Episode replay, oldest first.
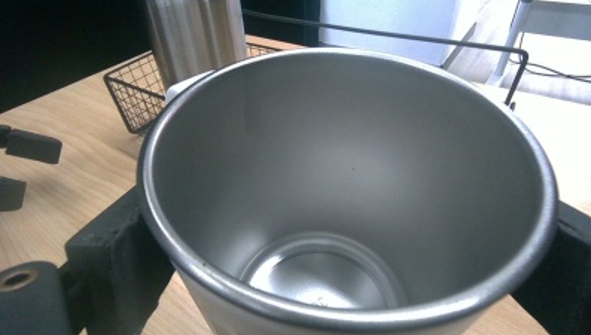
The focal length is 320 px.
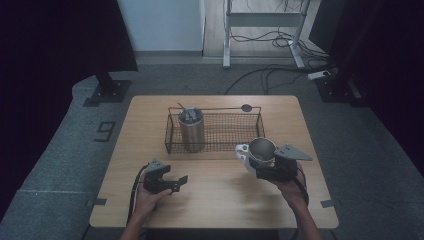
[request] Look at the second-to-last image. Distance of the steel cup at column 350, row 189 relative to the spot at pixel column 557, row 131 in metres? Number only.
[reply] 0.353
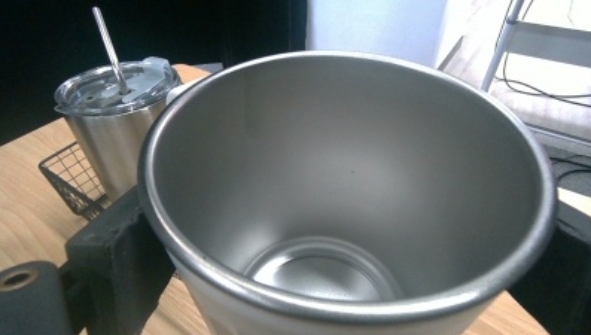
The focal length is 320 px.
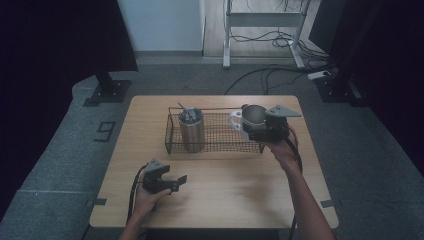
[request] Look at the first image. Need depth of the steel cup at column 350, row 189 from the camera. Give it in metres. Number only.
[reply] 0.132
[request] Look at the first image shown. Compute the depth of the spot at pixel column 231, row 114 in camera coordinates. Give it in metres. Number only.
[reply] 0.100
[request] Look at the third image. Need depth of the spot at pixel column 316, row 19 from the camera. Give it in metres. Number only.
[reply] 1.814
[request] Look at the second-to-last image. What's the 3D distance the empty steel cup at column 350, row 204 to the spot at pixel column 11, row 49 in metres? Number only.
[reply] 1.050
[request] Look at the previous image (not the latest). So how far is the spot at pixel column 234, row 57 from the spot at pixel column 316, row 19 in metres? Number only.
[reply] 0.528
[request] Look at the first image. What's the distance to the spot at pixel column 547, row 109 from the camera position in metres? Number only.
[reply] 0.388
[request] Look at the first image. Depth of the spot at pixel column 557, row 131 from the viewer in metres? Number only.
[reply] 0.354
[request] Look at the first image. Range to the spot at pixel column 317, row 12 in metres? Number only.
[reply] 1.807
